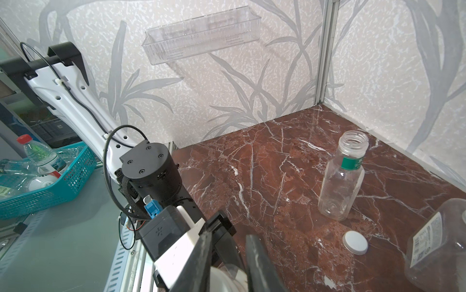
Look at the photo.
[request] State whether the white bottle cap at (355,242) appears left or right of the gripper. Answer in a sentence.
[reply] The side of the gripper that the white bottle cap at (355,242) is on is the right.
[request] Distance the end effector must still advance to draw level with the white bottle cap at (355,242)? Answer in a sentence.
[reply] Only counting the approach direction, the white bottle cap at (355,242) is forward of the fingertip plane by 6.2 inches.
